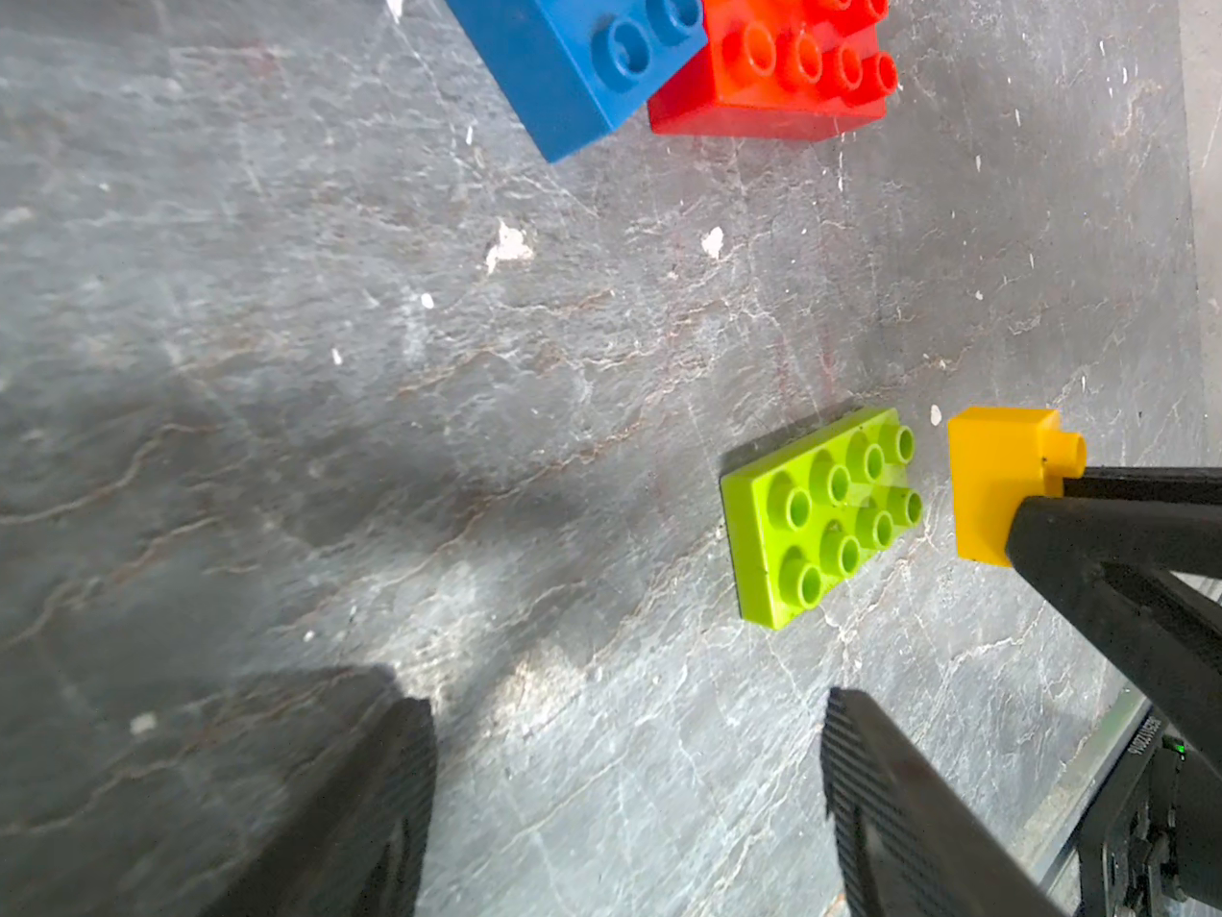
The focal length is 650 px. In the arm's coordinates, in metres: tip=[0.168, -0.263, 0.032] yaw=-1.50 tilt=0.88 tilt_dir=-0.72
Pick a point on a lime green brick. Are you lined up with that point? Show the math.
Lime green brick: pixel (819, 506)
Spot straight below the gripper: (546, 698)
Error right in the picture: about 0.063 m
Error up in the picture: about 0.028 m
Picture right, in the arm's axes = (cos(yaw), sin(yaw)) = (cos(-1.50), sin(-1.50)) = (0.071, -0.997)
Picture up, in the arm's axes = (-sin(yaw), cos(yaw)) = (0.997, 0.071)
Move = error right * picture right + error up * picture up = 0.063 * (0.071, -0.997) + 0.028 * (0.997, 0.071) = (0.032, -0.061) m
Goal = tip + move = (0.168, -0.263) + (0.032, -0.061) = (0.200, -0.324) m
Length of the move = sqrt(0.032^2 + (-0.061)^2) = 0.069 m
Lined up (within 0.02 m)? 0.069 >= 0.02, so no
